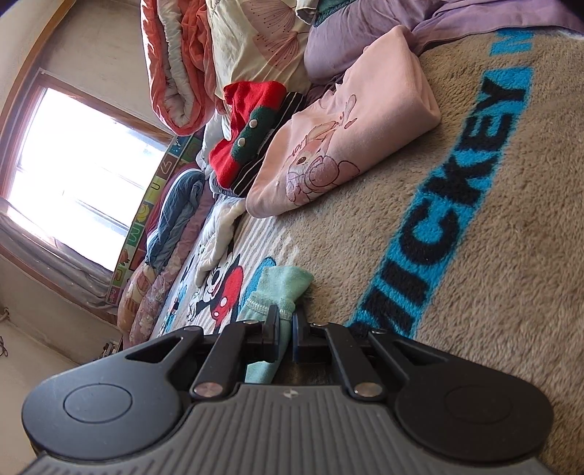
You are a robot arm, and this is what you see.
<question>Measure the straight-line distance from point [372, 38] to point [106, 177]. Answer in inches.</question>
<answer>77</answer>
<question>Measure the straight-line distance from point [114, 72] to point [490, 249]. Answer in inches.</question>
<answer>82</answer>
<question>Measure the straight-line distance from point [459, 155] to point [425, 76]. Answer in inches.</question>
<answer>4</answer>
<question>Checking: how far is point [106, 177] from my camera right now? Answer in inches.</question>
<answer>62</answer>
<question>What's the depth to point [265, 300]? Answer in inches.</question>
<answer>6</answer>
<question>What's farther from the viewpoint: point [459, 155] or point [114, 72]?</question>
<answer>point [114, 72]</answer>
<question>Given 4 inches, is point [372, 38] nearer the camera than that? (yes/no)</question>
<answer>No.</answer>
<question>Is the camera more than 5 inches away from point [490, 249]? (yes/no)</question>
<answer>No.</answer>
